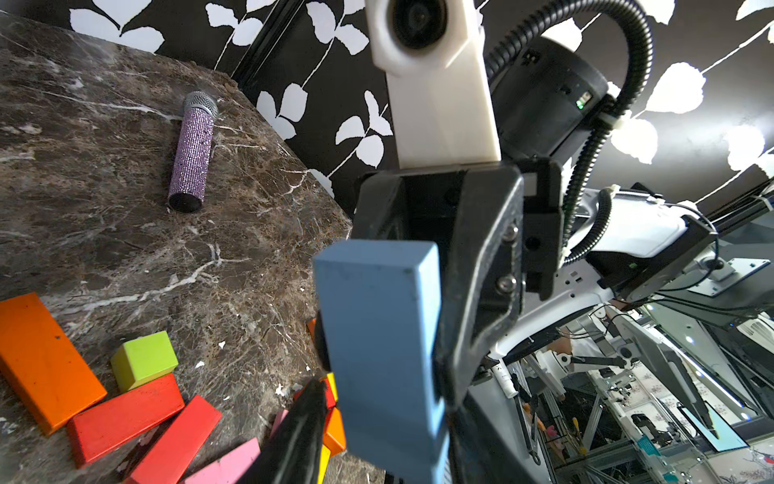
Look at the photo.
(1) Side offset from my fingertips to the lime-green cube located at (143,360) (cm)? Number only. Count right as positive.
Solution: -18.4
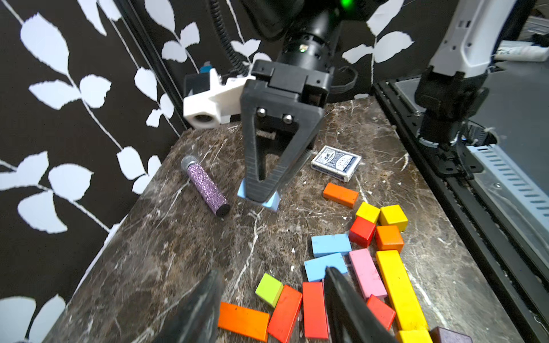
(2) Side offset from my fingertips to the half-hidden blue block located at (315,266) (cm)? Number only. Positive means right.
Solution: 7.1
